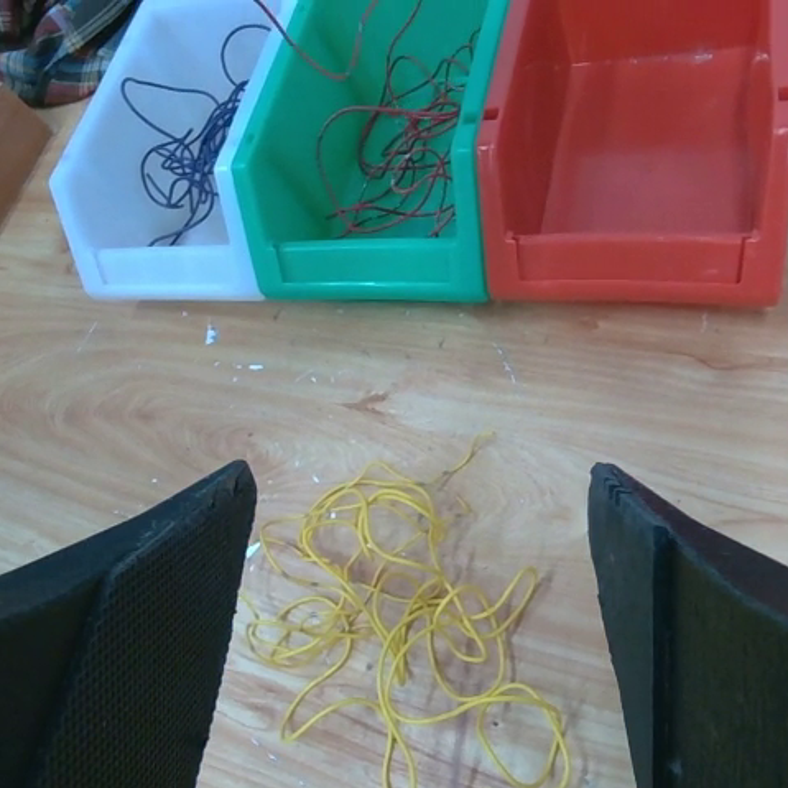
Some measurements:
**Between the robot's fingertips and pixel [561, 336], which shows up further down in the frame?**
The robot's fingertips.

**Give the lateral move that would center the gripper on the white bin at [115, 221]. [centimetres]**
Left by 18.8 cm.

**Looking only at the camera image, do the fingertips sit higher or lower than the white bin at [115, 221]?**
Lower.

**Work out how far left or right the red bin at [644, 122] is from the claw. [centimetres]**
Right by 10.5 cm.

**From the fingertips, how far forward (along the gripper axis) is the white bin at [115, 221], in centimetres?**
25.5 cm.

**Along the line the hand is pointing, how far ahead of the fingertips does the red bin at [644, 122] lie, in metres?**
0.261 m.

